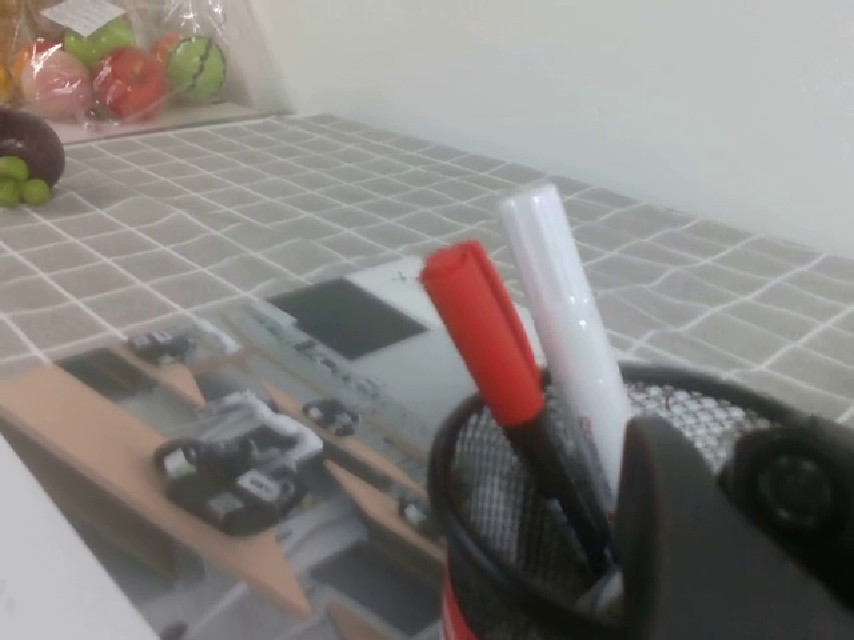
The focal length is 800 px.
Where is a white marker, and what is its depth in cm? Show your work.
Pixel: (582, 366)
Edges: (547, 358), (607, 337)
Span in pixels = √((607 − 547)² + (358 − 337)²) = 64 px
Physical span ≈ 1.4 cm
Depth = focal length × physical span ÷ span in pixels = 800 × 1.4 ÷ 64 = 17.5 cm
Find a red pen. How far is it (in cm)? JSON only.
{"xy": [461, 280], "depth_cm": 12.0}
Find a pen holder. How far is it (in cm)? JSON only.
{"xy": [517, 580], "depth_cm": 13.3}
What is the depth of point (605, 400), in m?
0.173
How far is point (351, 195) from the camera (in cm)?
64.6
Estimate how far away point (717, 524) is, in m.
0.086
